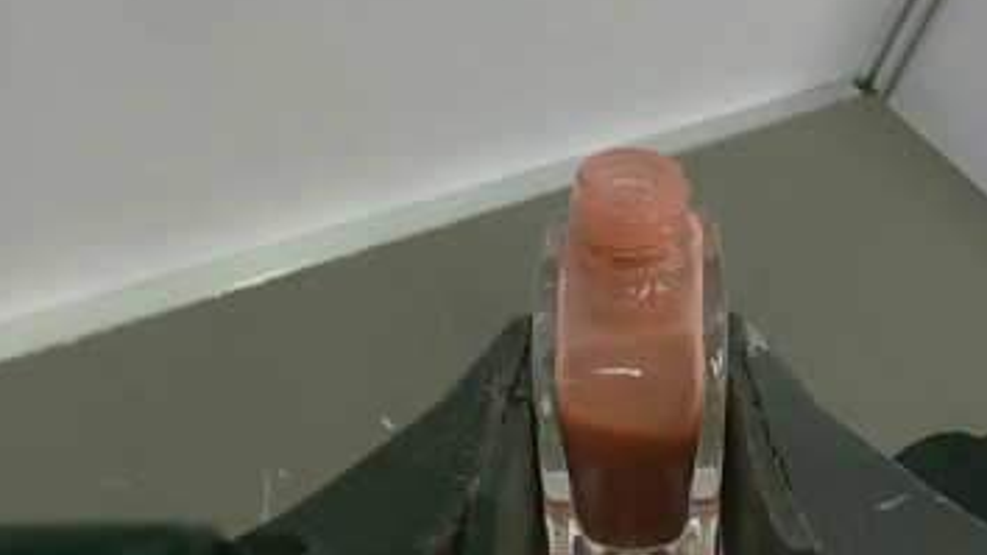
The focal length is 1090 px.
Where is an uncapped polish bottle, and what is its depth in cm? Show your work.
Location: (631, 403)
Edges: (536, 380), (726, 380)
Span in the image = 726 - 536 = 190 px
Real span ~ 2.0 cm
Distance = focal length * real span / span in the image = 1090 * 2.0 / 190 = 11.5 cm
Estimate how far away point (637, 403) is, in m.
0.11
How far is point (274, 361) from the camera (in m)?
0.60
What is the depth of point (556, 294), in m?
0.12
